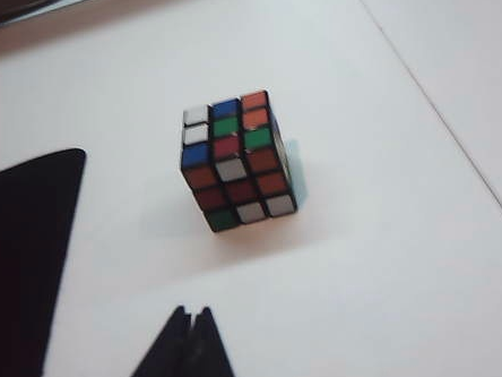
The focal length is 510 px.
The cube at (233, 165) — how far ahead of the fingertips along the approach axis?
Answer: 17.8 centimetres
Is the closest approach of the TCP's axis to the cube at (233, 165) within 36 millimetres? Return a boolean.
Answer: false
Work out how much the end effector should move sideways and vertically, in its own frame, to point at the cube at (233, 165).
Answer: 0.1 centimetres left / 8.9 centimetres down
